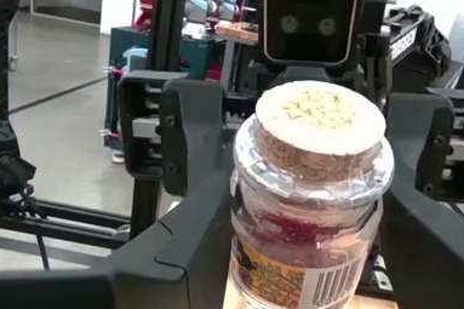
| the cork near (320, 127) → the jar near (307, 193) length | 1.5 cm |
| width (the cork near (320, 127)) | 2.9 cm |
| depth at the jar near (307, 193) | 8.6 cm |
